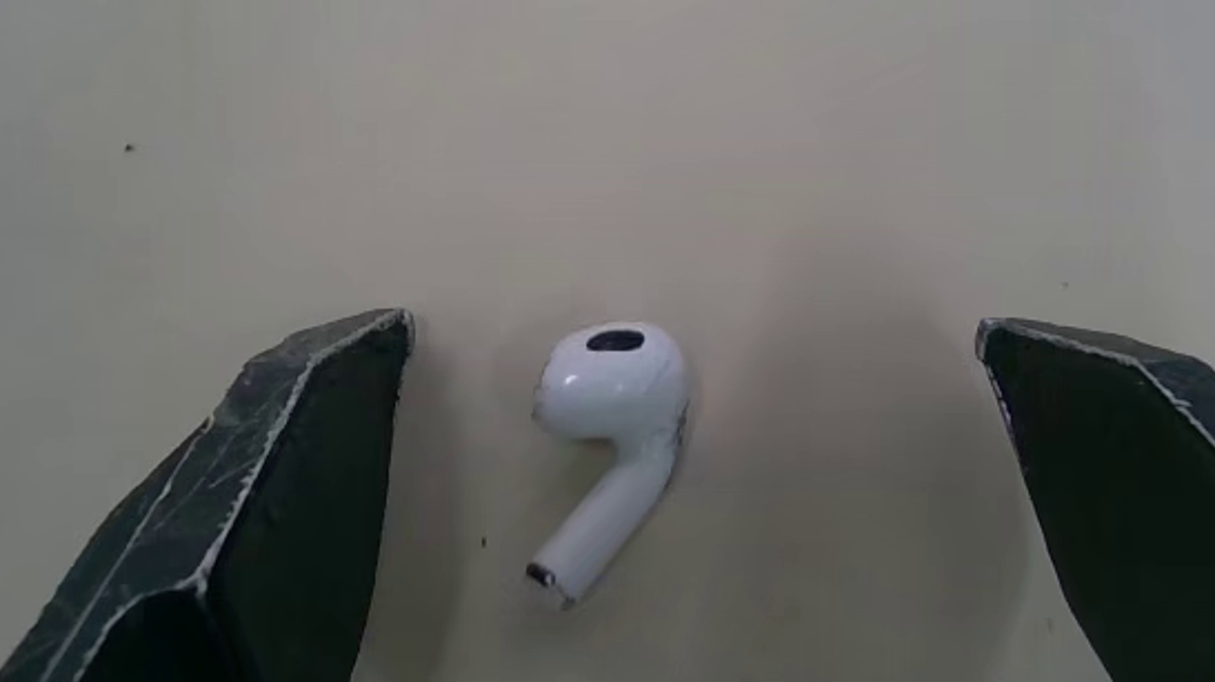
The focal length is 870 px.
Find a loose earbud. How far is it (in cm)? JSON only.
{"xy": [623, 392], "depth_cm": 9.6}
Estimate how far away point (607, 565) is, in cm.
9.4
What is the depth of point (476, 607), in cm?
9.3
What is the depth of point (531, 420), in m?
0.10
